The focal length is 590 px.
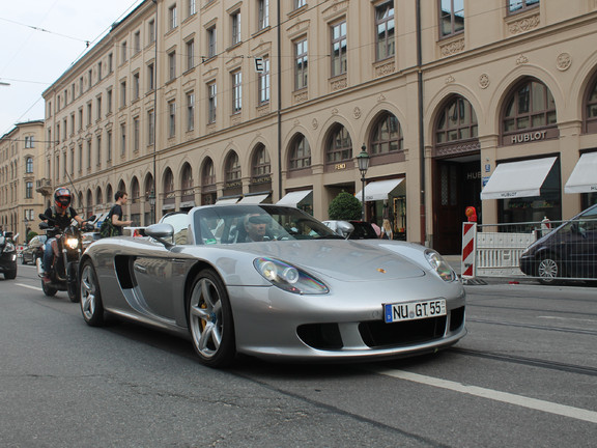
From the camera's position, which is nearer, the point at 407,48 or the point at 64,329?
the point at 64,329

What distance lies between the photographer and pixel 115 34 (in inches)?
1844

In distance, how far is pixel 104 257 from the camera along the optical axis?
5935 mm

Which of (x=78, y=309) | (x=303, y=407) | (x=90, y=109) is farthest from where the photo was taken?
(x=90, y=109)

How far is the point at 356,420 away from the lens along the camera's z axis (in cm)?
286

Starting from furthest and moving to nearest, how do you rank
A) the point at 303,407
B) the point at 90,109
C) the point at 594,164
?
the point at 90,109 → the point at 594,164 → the point at 303,407

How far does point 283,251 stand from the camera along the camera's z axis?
4.16 meters

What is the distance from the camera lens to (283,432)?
2.73 m

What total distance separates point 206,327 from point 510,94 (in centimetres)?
1763

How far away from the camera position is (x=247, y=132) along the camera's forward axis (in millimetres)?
31176

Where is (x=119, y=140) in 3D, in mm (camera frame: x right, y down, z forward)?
(-14355, -6697, 47349)

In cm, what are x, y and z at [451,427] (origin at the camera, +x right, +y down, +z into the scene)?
(70, 93, 273)

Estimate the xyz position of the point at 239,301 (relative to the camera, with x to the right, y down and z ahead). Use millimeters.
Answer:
(-374, 492, 3775)

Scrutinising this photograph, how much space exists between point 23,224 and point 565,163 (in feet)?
250

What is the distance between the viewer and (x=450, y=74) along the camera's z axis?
816 inches

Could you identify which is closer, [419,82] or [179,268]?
[179,268]

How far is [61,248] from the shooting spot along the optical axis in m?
9.27

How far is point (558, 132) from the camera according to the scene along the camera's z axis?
58.3 feet

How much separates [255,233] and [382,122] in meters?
19.7

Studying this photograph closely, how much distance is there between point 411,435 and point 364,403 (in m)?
0.50

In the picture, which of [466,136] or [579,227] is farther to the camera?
[466,136]

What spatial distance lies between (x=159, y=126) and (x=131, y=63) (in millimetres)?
7474

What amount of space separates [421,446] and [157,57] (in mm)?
41224
